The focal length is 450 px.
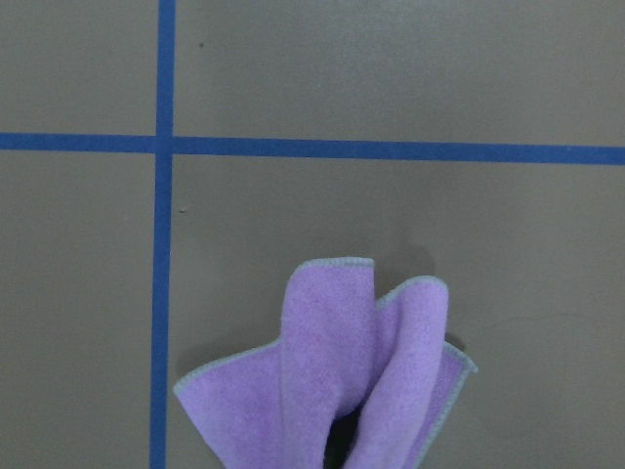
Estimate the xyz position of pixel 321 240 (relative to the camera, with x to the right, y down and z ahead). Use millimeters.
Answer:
(5, 4, 259)

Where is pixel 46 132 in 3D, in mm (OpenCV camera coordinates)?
(-157, -59, 265)

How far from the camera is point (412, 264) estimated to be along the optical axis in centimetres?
25.7

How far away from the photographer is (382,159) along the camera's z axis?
0.255 meters

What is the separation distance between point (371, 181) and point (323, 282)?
0.065m

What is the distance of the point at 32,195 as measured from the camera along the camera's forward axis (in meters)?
0.268

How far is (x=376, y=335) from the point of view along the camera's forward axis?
231mm

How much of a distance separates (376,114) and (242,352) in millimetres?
154

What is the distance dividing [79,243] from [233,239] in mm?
93

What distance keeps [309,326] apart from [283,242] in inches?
2.44

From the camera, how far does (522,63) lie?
0.248m

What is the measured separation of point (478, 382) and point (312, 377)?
11.2cm

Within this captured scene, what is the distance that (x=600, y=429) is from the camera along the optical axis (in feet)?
0.841

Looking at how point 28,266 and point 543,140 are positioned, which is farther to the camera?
point 28,266

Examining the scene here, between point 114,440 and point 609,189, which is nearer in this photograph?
point 609,189

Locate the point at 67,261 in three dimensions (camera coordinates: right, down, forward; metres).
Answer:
(-0.147, 0.017, 0.269)

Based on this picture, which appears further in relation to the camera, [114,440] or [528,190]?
[114,440]

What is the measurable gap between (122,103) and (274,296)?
143 millimetres

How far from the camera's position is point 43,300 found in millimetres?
271

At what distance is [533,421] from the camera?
10.17 inches

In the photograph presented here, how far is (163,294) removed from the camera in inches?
10.50
